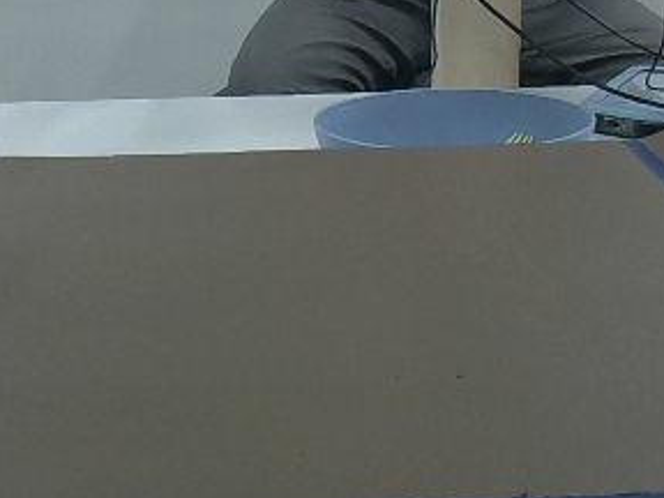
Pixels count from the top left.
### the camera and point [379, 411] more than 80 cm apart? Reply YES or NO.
NO

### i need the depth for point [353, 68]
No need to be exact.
About 141 cm

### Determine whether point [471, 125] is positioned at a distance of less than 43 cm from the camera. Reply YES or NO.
NO

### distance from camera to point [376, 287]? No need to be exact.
About 45 cm

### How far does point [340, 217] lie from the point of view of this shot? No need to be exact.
About 54 cm

